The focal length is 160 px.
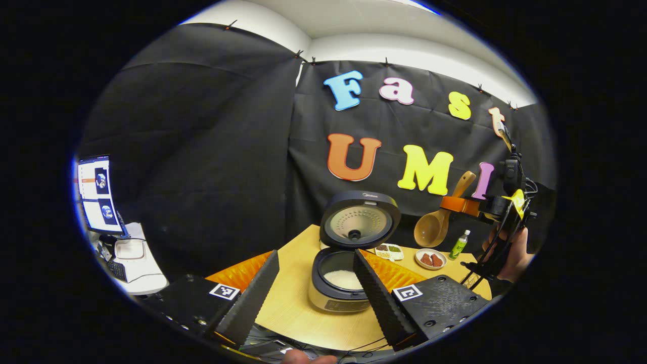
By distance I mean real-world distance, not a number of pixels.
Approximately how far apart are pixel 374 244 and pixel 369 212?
156 millimetres

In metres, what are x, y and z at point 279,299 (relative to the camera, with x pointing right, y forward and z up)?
(-0.130, 0.356, -0.394)

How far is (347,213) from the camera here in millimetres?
410

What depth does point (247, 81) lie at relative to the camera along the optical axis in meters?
0.627

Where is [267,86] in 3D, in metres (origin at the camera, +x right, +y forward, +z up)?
(-0.324, 0.735, 0.648)

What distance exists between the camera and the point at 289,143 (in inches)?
39.06

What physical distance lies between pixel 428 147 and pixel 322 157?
2.160 feet

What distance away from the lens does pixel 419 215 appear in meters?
0.830

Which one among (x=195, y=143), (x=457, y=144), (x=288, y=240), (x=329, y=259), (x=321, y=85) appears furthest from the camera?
(x=288, y=240)

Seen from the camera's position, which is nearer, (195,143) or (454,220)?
(195,143)

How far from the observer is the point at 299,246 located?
0.678m

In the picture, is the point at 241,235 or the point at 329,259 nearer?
the point at 329,259

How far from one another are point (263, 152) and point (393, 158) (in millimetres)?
745

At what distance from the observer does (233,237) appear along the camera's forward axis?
0.775m

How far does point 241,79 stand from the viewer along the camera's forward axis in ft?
1.943

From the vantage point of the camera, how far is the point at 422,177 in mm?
816

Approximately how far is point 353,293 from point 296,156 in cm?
88.5

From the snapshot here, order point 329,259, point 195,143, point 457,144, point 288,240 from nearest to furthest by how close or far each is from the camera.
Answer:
point 329,259 → point 195,143 → point 457,144 → point 288,240

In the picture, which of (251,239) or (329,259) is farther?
(251,239)

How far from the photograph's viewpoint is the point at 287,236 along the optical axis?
1115 mm

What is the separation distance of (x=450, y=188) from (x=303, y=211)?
971 mm

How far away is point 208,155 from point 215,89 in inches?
14.68

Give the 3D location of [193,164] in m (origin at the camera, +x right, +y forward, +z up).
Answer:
(-0.580, 0.545, 0.105)
